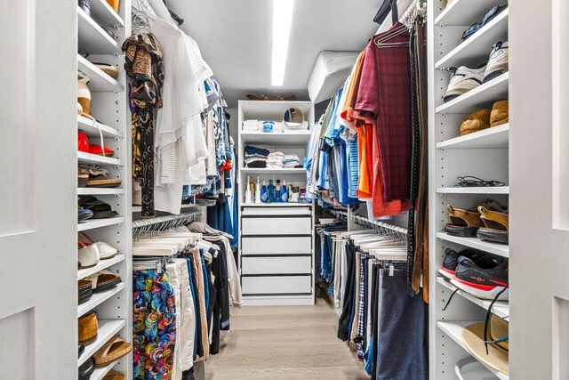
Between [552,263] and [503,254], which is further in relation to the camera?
[503,254]

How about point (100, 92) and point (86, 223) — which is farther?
point (100, 92)

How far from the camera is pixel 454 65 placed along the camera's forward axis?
1.19 metres

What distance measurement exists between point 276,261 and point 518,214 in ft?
9.13

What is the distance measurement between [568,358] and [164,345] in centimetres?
128

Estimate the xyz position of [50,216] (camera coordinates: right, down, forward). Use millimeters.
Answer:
(-360, 41, 488)

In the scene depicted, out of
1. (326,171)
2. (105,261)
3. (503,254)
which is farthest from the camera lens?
(326,171)

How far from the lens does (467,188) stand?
1.03m

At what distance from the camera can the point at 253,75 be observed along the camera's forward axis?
2.91 meters

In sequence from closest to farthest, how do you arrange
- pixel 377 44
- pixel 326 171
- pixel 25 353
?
pixel 25 353
pixel 377 44
pixel 326 171

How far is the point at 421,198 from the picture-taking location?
1248 mm

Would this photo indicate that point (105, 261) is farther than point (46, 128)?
Yes

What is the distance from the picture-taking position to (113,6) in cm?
121

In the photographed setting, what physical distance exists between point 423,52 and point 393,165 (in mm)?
461

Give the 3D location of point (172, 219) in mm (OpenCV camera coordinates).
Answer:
(-686, 180, 1949)

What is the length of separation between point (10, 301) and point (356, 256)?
5.26 feet

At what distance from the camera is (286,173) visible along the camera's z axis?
3.66 meters

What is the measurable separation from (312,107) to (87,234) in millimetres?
2506

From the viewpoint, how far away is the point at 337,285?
2.37 metres

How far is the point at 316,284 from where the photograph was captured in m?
3.57

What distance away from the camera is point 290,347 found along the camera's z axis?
2.26 metres

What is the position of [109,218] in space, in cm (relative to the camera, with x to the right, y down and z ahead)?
(-64, 10, 116)

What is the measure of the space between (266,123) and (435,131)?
2.31 metres
